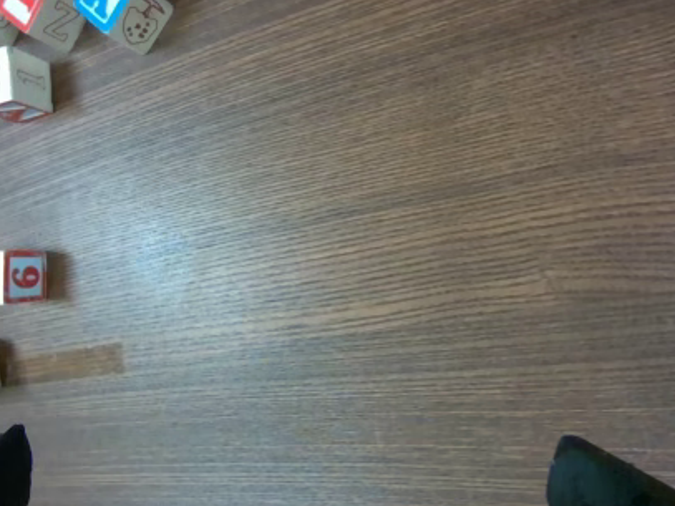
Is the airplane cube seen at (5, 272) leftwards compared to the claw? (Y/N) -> Y
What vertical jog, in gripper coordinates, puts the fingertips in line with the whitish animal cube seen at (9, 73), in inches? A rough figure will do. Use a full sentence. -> The up/down move of the end effector in its own frame that lines it up with the whitish animal cube seen at (9, 73) is 2 in up.
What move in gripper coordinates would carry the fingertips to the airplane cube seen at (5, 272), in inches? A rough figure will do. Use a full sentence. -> Using the gripper's own axes, the move from the fingertips to the airplane cube seen at (5, 272) is 6 in left, 2 in down and 7 in forward.
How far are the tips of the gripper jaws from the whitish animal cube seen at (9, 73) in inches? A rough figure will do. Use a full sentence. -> From the end effector fingertips to the whitish animal cube seen at (9, 73) it is 11 in.
